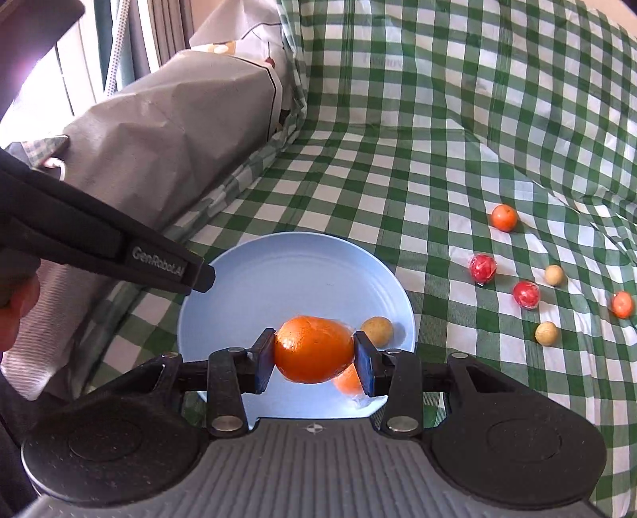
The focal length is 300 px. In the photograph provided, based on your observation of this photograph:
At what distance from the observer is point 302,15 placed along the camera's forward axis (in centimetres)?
41.7

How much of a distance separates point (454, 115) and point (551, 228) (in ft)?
0.815

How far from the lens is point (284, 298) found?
26.7cm

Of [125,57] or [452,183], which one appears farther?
[125,57]

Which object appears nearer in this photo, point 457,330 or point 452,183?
point 457,330

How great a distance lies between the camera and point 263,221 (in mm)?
346

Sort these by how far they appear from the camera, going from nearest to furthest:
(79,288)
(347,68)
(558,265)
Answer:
(79,288) → (558,265) → (347,68)

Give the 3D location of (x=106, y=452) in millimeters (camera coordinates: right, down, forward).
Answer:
(-41, 36, 38)

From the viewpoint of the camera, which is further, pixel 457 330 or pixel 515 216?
pixel 515 216

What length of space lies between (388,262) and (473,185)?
0.230 m

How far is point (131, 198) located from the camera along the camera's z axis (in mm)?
242

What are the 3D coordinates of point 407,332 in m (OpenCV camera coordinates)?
(0.074, 0.054, 0.232)

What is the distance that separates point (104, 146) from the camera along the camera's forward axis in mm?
217

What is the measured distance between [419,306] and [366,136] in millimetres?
342

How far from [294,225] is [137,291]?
0.622ft

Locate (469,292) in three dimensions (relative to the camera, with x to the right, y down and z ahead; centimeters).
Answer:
(16.0, 2.8, 28.3)

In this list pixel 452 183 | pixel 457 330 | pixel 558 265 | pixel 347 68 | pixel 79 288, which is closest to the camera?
pixel 79 288

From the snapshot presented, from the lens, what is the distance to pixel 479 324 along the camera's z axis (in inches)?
10.08

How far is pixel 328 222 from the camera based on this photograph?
0.348 metres

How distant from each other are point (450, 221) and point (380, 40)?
1.177 ft

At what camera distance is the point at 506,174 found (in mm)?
386

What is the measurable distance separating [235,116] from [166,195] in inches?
5.99

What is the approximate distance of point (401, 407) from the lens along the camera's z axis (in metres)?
0.063
